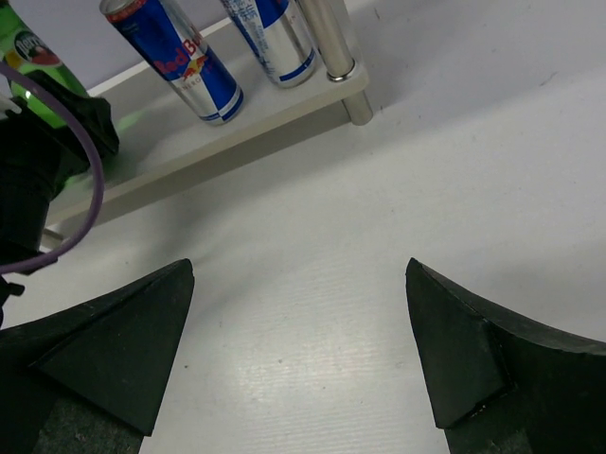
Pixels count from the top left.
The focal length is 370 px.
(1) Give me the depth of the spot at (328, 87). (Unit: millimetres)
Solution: 341 millimetres
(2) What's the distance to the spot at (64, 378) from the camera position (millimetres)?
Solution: 74 millimetres
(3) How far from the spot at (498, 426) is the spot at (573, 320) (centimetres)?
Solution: 21.9 centimetres
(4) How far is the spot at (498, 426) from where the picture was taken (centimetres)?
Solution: 7.5 centimetres
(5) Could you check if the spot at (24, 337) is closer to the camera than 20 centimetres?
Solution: Yes
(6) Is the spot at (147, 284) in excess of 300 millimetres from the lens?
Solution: No
